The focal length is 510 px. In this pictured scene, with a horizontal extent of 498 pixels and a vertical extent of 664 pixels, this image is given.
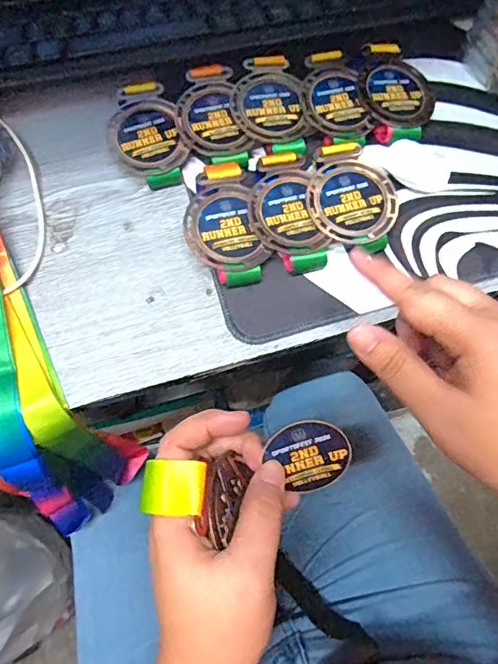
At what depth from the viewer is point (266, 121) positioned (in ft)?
1.28

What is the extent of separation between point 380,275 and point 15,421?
0.790ft

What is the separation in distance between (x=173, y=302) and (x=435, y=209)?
0.21m

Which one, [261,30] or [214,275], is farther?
[261,30]

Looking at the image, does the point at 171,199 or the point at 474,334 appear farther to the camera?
the point at 171,199

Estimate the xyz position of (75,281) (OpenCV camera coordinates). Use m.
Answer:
(-0.126, -0.037, 0.366)

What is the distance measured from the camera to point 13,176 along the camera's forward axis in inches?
15.67

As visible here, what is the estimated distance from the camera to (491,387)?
22.7cm

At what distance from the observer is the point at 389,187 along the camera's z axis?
369 millimetres

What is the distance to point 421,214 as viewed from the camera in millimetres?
383

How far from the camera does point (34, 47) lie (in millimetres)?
409

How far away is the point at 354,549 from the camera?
46.7 cm

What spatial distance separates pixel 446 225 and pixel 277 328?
0.15 meters

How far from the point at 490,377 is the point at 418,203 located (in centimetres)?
19.6

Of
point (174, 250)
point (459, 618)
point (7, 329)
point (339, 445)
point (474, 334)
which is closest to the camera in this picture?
point (474, 334)

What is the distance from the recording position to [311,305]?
14.28 inches

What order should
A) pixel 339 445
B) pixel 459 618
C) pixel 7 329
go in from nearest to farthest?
pixel 339 445 → pixel 7 329 → pixel 459 618

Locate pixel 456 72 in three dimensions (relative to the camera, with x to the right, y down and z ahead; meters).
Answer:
(0.181, -0.225, 0.440)

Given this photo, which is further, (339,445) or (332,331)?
(332,331)

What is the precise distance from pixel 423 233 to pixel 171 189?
0.20 meters

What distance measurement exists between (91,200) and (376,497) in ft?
1.24

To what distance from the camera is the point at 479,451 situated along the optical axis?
0.23 m

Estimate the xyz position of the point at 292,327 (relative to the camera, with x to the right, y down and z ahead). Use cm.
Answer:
(3.0, -0.3, 35.7)
